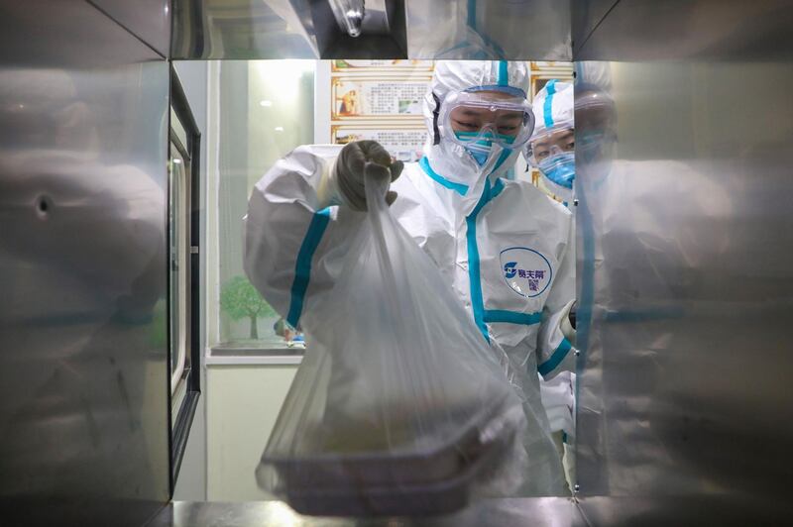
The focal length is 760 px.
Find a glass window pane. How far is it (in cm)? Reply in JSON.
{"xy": [242, 161], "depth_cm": 231.7}
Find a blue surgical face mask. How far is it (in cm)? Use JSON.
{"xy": [481, 145], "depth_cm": 147.4}
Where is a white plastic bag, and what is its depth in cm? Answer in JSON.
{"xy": [393, 393], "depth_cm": 86.3}
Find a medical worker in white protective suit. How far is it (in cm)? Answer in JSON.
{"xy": [447, 224], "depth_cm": 152.4}
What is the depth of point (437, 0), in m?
0.872
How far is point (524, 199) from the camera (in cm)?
157.9
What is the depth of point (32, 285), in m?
0.736
